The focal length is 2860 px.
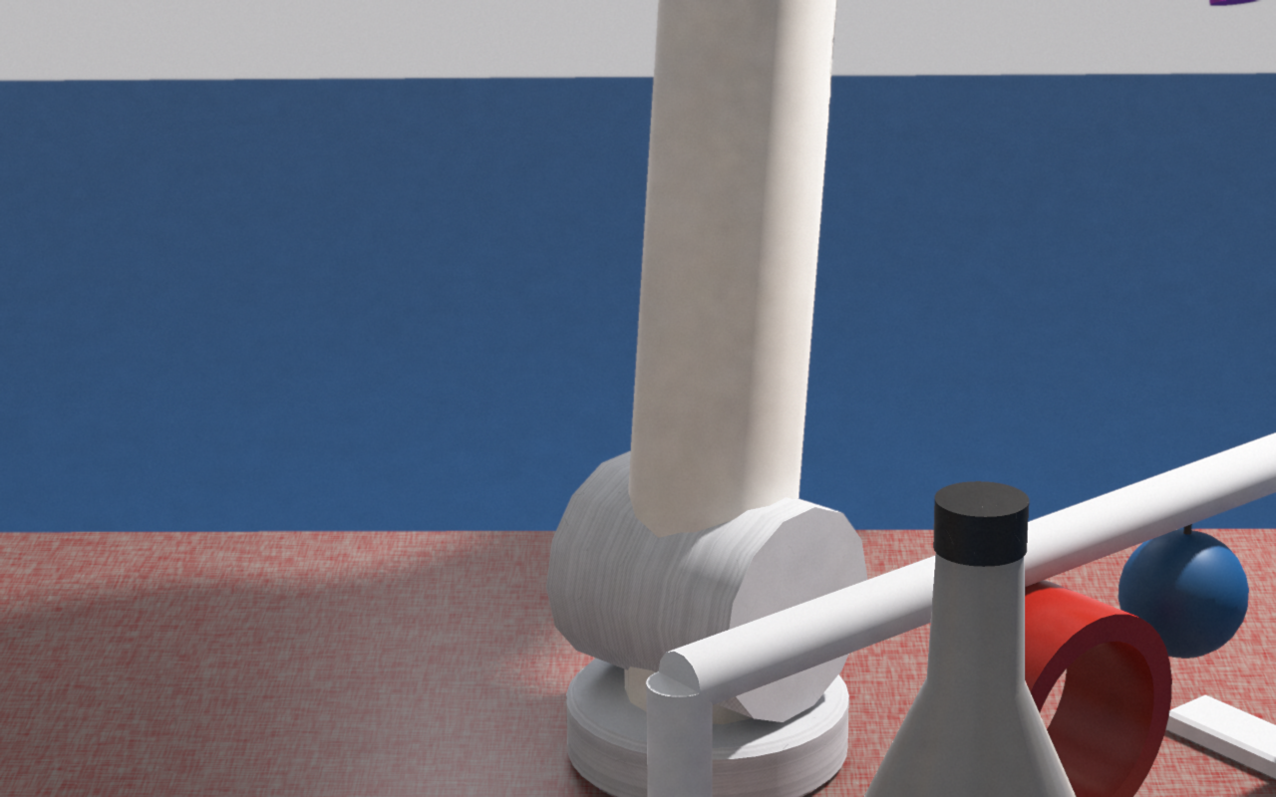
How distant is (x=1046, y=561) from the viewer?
1.175m

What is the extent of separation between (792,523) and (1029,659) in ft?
0.654

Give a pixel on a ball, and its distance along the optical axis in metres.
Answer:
(1186, 591), 1.232 metres

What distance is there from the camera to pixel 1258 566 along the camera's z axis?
5.273 feet

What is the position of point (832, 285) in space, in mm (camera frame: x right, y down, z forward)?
(289, -168, 4239)

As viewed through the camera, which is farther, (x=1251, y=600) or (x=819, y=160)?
(x=1251, y=600)

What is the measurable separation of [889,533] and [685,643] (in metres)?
0.365

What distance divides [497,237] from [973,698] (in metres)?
3.602

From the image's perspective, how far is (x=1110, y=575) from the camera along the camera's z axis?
62.90 inches

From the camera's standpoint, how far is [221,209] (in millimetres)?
4649

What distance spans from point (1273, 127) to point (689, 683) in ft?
13.764

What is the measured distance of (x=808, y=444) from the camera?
362.2 cm

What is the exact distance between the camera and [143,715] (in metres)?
1.445

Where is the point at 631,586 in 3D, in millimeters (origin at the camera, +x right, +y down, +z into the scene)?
(-3, 88, 1334)

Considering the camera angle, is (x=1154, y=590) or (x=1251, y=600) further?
(x=1251, y=600)

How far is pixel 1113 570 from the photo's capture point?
5.263 feet

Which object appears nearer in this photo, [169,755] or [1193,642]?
[1193,642]

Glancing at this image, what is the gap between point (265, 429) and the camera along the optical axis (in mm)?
3692
